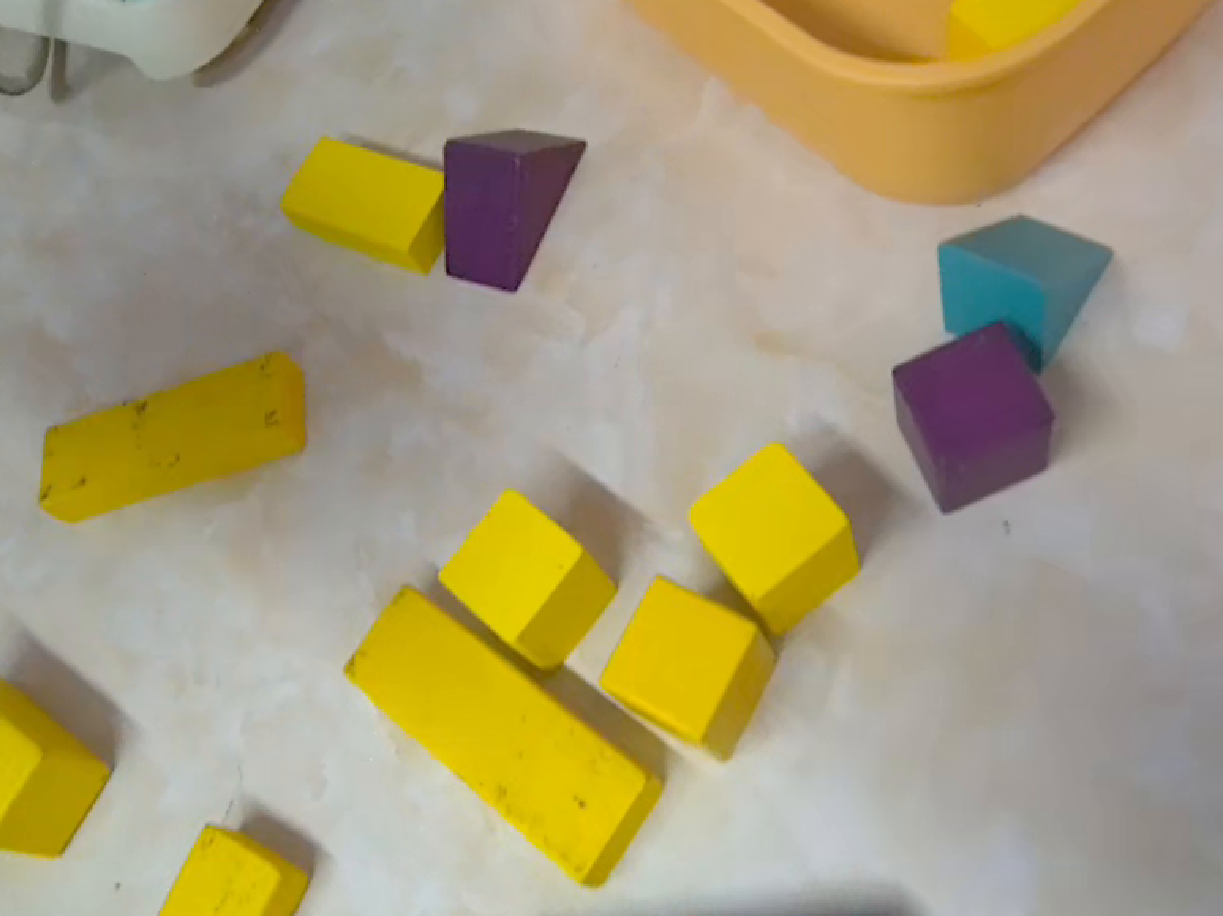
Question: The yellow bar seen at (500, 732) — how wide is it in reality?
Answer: 0.03 m

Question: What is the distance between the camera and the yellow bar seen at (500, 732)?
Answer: 0.28 m

